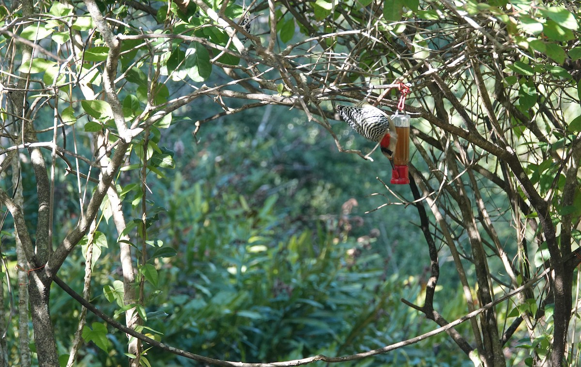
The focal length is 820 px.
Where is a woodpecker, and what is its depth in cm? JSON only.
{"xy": [371, 125], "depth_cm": 196.8}
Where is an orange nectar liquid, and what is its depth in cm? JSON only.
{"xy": [402, 146], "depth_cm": 212.0}
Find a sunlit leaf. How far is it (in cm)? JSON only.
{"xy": [198, 63], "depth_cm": 190.6}
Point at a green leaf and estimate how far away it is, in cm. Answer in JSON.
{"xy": [95, 247], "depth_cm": 211.3}
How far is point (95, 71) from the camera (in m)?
2.046
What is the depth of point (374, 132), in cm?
198.1
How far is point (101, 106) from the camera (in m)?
1.924
